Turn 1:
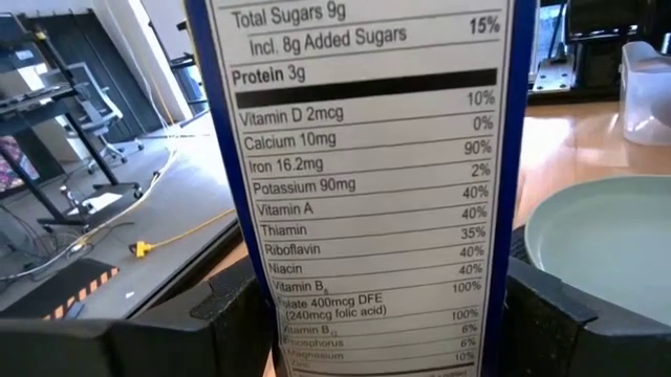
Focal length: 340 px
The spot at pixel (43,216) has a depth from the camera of 2.70 m.
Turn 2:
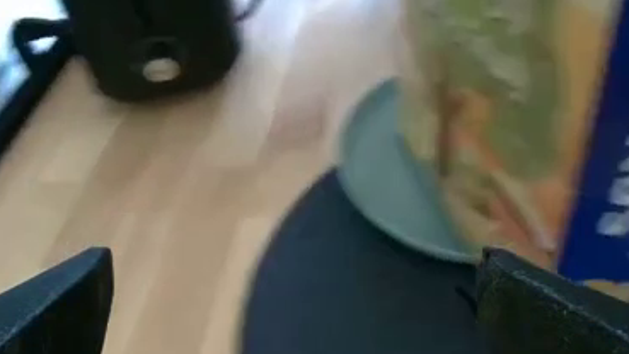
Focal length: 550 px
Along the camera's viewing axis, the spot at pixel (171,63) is 0.44 m out.
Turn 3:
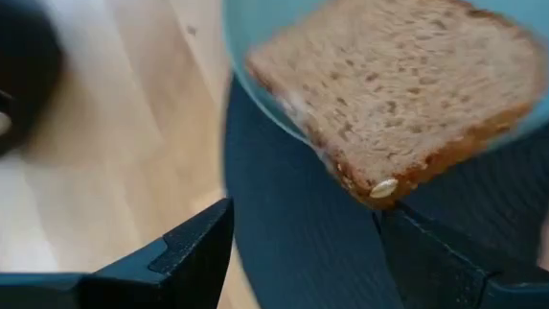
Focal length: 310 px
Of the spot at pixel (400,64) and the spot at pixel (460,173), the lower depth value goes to the spot at pixel (400,64).
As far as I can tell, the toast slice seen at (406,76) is 0.11 m from the camera.
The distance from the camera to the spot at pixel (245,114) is 0.19 m.
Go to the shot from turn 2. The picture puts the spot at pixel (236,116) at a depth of 0.46 m.
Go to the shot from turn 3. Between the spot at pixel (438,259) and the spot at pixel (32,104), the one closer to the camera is the spot at pixel (438,259).
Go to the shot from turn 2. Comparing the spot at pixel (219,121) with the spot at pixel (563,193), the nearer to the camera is the spot at pixel (563,193).
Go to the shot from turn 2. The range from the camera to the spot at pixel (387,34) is 0.52 m.
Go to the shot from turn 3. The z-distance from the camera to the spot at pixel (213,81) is 0.20 m.
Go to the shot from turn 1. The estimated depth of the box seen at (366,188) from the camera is 0.06 m.
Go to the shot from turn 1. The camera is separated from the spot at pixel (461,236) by 0.06 m.
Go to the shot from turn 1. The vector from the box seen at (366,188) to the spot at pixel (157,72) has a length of 4.60 m.
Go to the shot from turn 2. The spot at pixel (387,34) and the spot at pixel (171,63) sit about 0.20 m from each other.
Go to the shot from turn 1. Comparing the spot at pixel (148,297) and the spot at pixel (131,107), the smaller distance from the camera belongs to the spot at pixel (148,297).
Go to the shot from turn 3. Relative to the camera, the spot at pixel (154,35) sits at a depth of 0.22 m.
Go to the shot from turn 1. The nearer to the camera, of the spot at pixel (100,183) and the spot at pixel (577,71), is the spot at pixel (577,71).
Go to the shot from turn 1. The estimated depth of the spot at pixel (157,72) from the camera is 3.91 m.
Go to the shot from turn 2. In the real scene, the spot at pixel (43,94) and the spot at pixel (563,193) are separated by 0.47 m, point to point.
